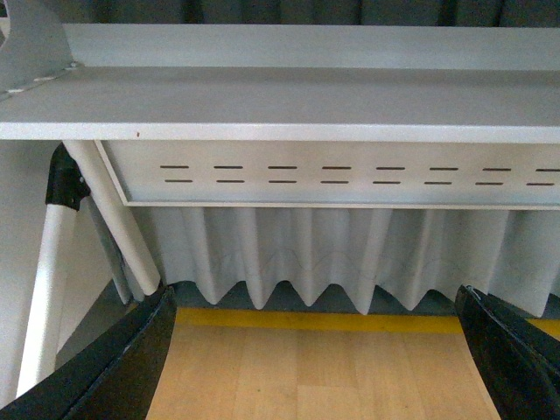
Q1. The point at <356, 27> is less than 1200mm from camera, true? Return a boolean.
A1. True

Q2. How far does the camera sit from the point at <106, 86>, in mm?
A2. Approx. 458mm.

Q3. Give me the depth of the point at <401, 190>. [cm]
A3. Approx. 56.3cm.

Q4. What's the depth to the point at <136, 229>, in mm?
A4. Approx. 627mm.

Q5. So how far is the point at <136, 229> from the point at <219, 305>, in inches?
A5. Approx. 12.0in.

